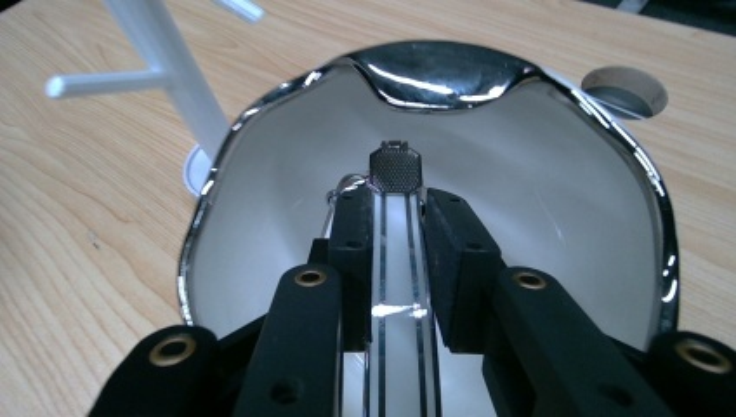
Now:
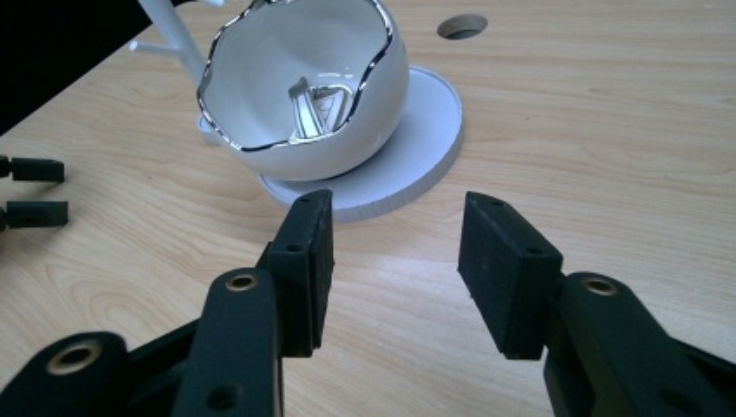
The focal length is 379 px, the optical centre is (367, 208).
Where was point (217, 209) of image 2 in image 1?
hidden
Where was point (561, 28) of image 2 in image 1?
out of view
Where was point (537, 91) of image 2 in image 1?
out of view
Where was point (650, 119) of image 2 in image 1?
out of view
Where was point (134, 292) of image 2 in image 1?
out of view
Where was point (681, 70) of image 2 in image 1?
out of view
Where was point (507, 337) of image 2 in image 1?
on the gripper
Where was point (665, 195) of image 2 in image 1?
out of view
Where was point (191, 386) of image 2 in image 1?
on the gripper
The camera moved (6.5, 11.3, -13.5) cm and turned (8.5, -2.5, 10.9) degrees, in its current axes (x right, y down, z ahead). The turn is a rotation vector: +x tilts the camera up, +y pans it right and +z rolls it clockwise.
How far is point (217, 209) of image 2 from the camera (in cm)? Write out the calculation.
In image 1: hidden, so can't triangulate
Depth by eye ≈ 30.3 cm
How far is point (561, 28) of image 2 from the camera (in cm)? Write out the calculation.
In image 1: out of view, so can't triangulate
Depth by eye ≈ 33.3 cm
